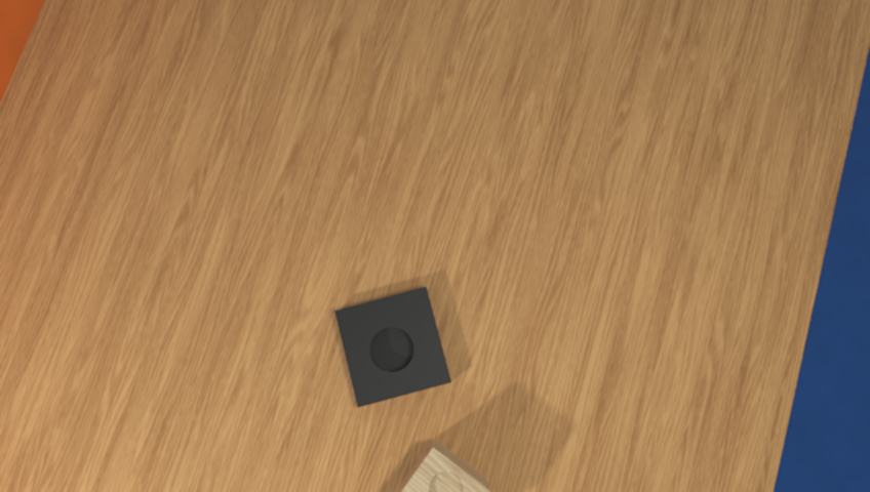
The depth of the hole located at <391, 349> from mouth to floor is 2.0 cm.
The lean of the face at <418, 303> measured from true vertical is 90°.
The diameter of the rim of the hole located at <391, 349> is 4.8 cm.
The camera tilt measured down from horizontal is 80°.
